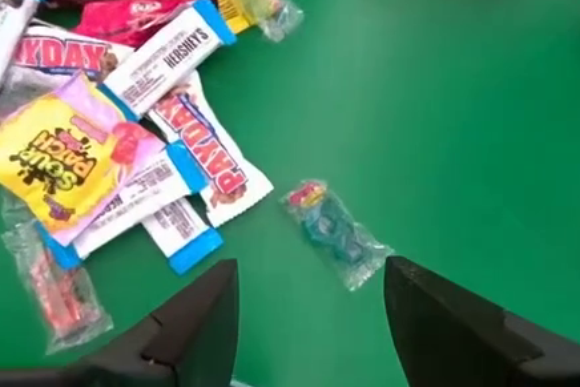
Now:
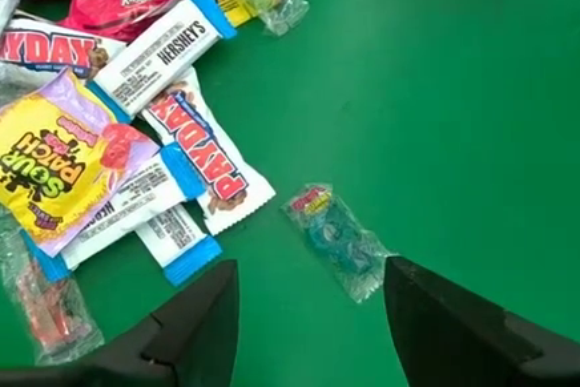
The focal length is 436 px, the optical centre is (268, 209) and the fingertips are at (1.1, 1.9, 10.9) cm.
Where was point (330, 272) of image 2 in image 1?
[325, 262]
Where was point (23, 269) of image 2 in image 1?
[37, 258]
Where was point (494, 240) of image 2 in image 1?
[479, 232]
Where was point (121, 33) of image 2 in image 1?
[130, 40]
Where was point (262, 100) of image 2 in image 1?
[261, 101]
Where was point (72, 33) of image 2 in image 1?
[84, 40]
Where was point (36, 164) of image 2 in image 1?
[51, 159]
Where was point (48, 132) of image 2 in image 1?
[62, 130]
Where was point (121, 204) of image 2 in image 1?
[130, 196]
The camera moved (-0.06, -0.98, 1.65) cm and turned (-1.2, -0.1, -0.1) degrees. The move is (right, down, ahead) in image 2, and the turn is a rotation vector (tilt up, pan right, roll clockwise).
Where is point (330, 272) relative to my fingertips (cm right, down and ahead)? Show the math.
Match in image 1: (325, 262)
Lens distortion: small
Without the rotation = (325, 262) rotated by (1.2, 0.1, 0.1) degrees = (326, 253)
Shift in y = 253 - 272 = -19 px
Pixels from centre = 253 - 209 = 44 px
Depth = (focal length · move down - pixels from centre · move ahead) / shift = (436 · (-0.98) - 44 · 1.65) / (-19) = (-427.28 - 72.6) / (-19) = -499.88 / (-19) = 26.3 cm
Right of the camera = (x - centre x) · depth / focal length = (330 - 268) · 26.3 / 436 = 3.7 cm
Down from the camera = (y - centre y) · depth / focal length = (272 - 209) · 26.3 / 436 = 3.8 cm
Offset = (right, down, depth) - fingertips = (3.7, 3.8, 26.3) - (1.1, 1.9, 10.9) = (2.6, 1.9, 15.4) cm
Would the fingertips close on that exact spot? no
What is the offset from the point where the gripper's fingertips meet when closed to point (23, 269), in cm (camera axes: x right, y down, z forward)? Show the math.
Match in image 1: (37, 258)
Lens distortion: small
Without the rotation = (37, 258) rotated by (1.2, 0.1, 0.1) degrees = (38, 248)
Shift in y = 248 - 269 = -21 px
Pixels from centre = 248 - 209 = 39 px
Depth = (focal length · move down - pixels from centre · move ahead) / shift = (436 · (-0.98) - 39 · 1.65) / (-21) = (-427.28 - 64.35) / (-21) = -491.63 / (-21) = 23.4 cm
Right of the camera ≈ -13.3 cm
Down from the camera ≈ 3.2 cm
Offset = (right, down, depth) - fingertips = (-13.3, 3.2, 23.4) - (1.1, 1.9, 10.9) = (-14.4, 1.3, 12.5) cm
Would the fingertips close on that exact spot? no
